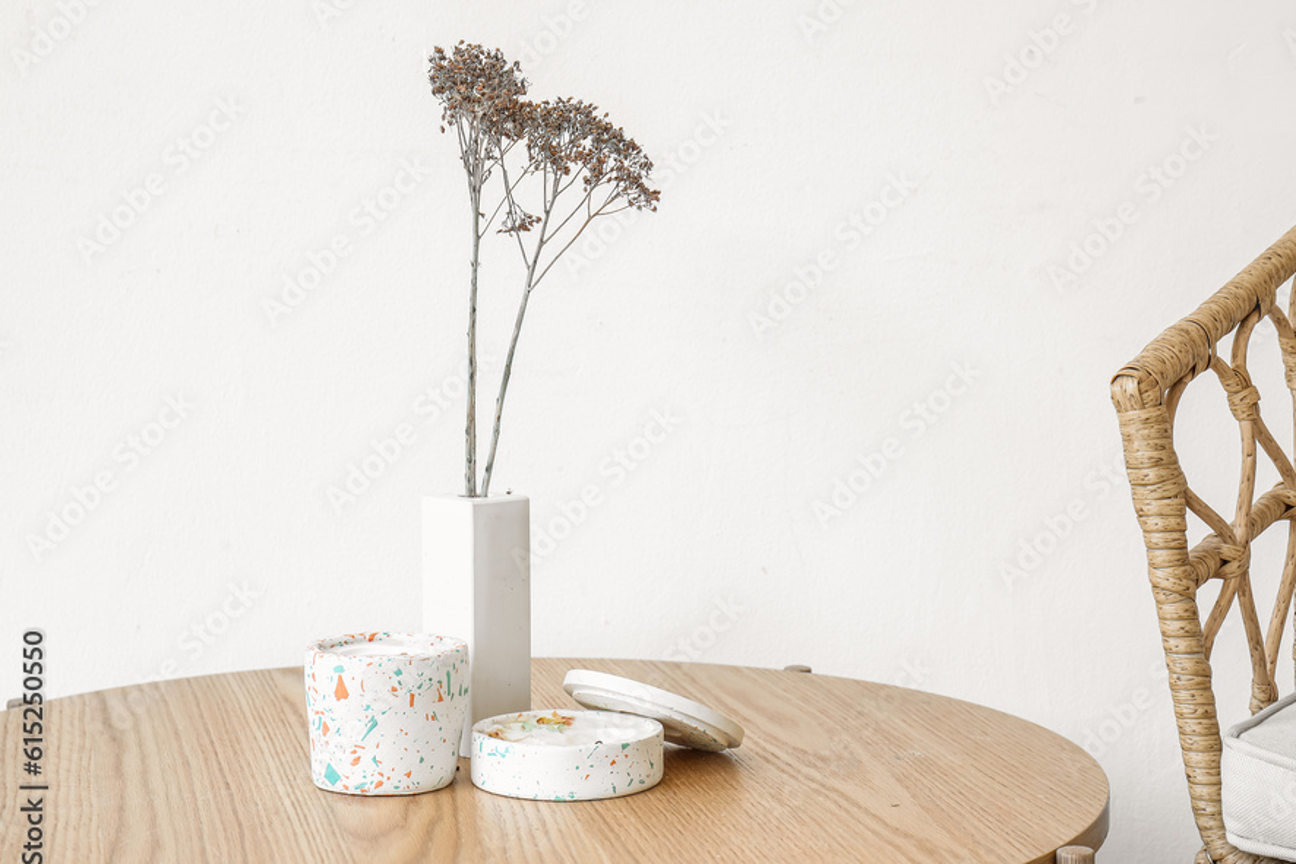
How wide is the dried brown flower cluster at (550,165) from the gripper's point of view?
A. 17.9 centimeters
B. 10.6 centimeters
B.
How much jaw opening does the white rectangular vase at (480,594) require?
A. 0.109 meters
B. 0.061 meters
B.
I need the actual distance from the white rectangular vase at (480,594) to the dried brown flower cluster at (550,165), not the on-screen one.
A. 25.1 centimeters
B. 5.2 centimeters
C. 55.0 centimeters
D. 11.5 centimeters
A.
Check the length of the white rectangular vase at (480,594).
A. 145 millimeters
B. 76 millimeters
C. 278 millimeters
A.
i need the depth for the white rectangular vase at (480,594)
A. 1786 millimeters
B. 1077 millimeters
B.
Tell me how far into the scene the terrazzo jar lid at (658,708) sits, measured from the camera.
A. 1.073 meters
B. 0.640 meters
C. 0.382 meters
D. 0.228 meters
A.
